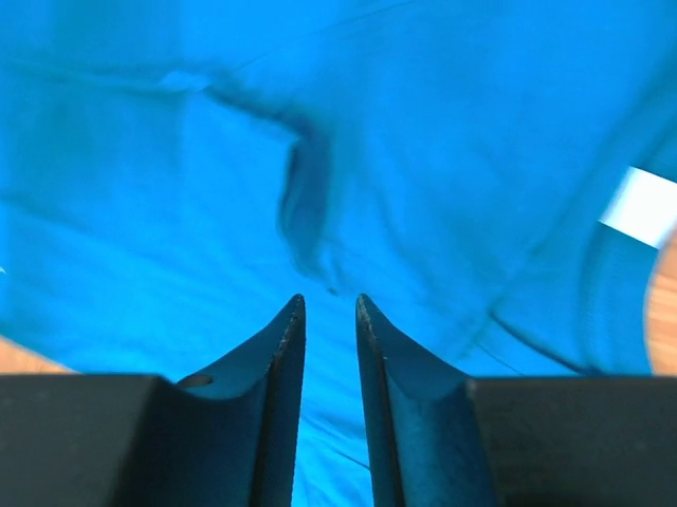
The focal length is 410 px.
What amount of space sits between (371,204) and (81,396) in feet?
0.59

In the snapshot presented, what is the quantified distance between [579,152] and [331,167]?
0.363 ft

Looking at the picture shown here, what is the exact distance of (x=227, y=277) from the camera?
242mm

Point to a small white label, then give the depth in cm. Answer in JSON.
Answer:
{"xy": [641, 206], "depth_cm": 16.6}

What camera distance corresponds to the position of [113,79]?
23.4 centimetres

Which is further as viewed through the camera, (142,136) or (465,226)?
(142,136)

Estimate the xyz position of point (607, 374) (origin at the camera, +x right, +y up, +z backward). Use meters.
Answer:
(0.129, -0.058, -0.190)

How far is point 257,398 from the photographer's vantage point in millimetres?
63

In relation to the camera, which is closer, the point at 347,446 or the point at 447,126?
the point at 447,126

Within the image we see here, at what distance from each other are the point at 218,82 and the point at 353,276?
12.4cm

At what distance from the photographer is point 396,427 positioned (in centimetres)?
6.5

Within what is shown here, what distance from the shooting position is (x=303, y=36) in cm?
19.6

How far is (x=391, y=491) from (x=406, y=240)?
5.49 inches

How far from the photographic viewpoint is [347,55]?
0.628ft

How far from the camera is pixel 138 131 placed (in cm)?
23.8

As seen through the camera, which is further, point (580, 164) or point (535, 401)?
point (580, 164)

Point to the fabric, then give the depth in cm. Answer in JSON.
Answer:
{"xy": [423, 127], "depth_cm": 18.9}

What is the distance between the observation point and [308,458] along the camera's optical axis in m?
0.25

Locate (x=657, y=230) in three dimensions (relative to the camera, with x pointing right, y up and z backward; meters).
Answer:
(0.133, 0.009, -0.167)
